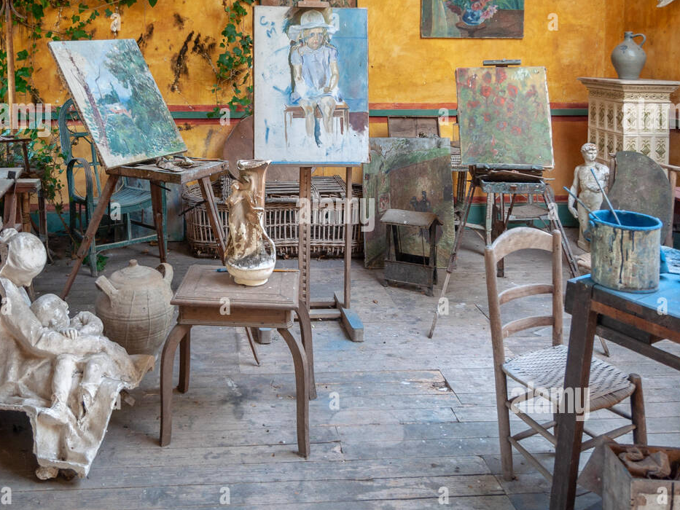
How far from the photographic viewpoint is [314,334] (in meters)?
4.82

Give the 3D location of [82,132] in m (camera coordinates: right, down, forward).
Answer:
(-2.15, -1.02, 6.75)

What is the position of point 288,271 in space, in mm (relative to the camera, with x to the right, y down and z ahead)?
(-236, 75, 3695)

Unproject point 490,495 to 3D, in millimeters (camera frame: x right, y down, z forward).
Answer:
(572, 913, 3083)

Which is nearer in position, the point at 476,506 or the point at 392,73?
the point at 476,506

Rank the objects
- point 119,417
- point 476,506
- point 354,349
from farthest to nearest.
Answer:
1. point 354,349
2. point 119,417
3. point 476,506

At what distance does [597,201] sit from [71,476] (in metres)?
4.15

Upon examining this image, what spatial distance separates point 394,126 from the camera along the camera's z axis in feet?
23.4

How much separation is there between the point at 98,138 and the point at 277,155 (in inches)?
38.5

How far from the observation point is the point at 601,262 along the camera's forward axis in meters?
2.56

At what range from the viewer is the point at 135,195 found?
626 centimetres

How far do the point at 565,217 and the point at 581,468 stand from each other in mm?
4631

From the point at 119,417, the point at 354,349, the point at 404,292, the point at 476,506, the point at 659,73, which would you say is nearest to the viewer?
the point at 476,506

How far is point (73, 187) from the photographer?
244 inches

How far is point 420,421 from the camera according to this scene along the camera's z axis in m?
3.69

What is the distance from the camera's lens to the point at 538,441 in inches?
140

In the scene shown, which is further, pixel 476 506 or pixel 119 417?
pixel 119 417

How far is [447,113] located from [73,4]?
3.34 meters

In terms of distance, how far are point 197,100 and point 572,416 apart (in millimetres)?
5158

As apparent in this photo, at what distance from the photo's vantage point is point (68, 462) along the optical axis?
307 centimetres

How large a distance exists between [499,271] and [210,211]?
2.52 metres

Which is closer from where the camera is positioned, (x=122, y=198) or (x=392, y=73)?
(x=122, y=198)

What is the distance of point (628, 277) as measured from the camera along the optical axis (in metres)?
2.51
